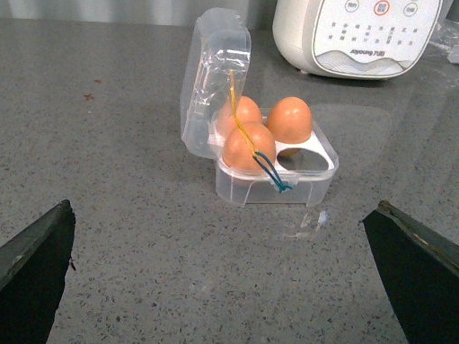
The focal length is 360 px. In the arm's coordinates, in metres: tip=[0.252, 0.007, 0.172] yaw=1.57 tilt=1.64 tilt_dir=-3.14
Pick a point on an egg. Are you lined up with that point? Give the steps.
Egg: pixel (289, 121)
Where the gripper would land if it went straight down: below the image
Error right in the image ≈ 0.081 m
Error up in the image ≈ 0.204 m
Image right, in the arm's axes = (cos(yaw), sin(yaw)) = (cos(1.57), sin(1.57)) = (0.001, 1.000)
Image up, in the arm's axes = (-sin(yaw), cos(yaw)) = (-1.000, 0.001)
Move = error right · image right + error up · image up = 0.081 · (0.001, 1.000) + 0.204 · (-1.000, 0.001) = (-0.204, 0.081) m
New position = tip + move = (0.252, 0.007) + (-0.204, 0.081) = (0.048, 0.088) m
Length of the move = √((-0.204)² + 0.081²) = 0.219 m
Lined up (within 0.02 m)? 0.219 ≥ 0.02, so no
